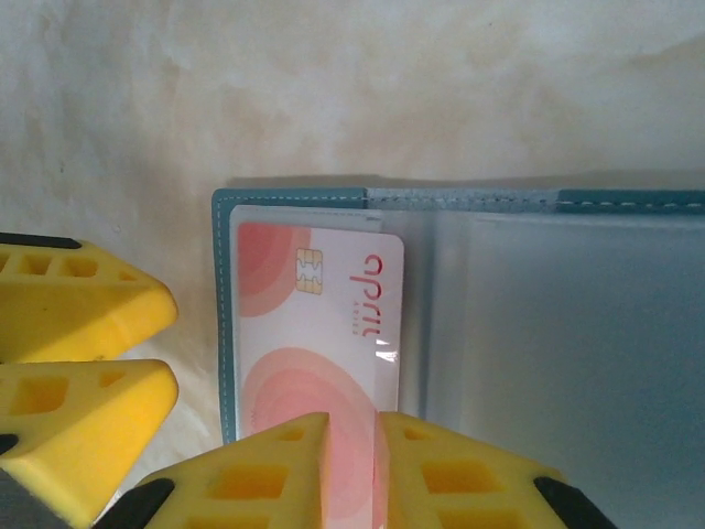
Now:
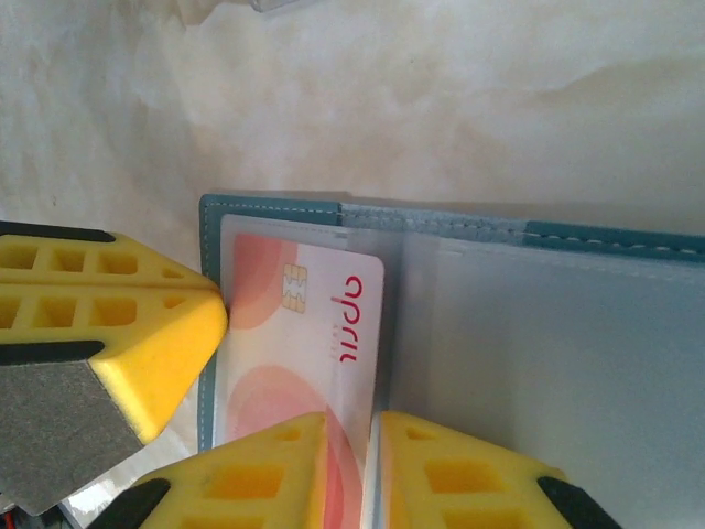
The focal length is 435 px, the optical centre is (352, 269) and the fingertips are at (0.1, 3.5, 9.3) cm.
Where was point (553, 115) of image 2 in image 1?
[647, 80]
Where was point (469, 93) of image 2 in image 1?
[553, 58]
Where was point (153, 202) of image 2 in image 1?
[179, 168]
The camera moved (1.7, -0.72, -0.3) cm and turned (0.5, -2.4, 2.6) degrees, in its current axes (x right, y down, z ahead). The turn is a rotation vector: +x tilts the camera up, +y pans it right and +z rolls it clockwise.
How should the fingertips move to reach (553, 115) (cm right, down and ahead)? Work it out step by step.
In image 1: (647, 80)
Lens distortion: small
Without the rotation = (647, 80) rotated by (-0.5, 2.4, -2.6) degrees = (664, 65)
Shift in x = 664 - 553 = 111 px
Pixels from centre = 664 - 352 = 312 px
Depth = (focal length * move right - pixels from centre * move ahead) / shift = (435 * 1.7 - 312 * (-0.3)) / 111 = (739.5 - (-93.6)) / 111 = 833.1 / 111 = 7.5 cm
Right of the camera = (x - centre x) * depth / focal length = (553 - 352) * 7.5 / 435 = 3.5 cm
Down from the camera = (y - centre y) * depth / focal length = (115 - 269) * 7.5 / 435 = -2.7 cm
Offset = (right, down, depth) - fingertips = (3.5, -2.7, 7.5) - (0.1, 3.5, 9.3) = (3.4, -6.2, -1.8) cm
Between the fingers? no
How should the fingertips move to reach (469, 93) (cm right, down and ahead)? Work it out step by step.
In image 1: (553, 58)
Lens distortion: small
Without the rotation = (553, 58) rotated by (-0.5, 2.4, -2.6) degrees = (565, 49)
Shift in x = 565 - 469 = 96 px
Pixels from centre = 565 - 352 = 213 px
Depth = (focal length * move right - pixels from centre * move ahead) / shift = (435 * 1.7 - 213 * (-0.3)) / 96 = (739.5 - (-63.9)) / 96 = 803.4 / 96 = 8.4 cm
Right of the camera = (x - centre x) * depth / focal length = (469 - 352) * 8.4 / 435 = 2.3 cm
Down from the camera = (y - centre y) * depth / focal length = (93 - 269) * 8.4 / 435 = -3.4 cm
Offset = (right, down, depth) - fingertips = (2.3, -3.4, 8.4) - (0.1, 3.5, 9.3) = (2.2, -6.9, -0.9) cm
Between the fingers? no
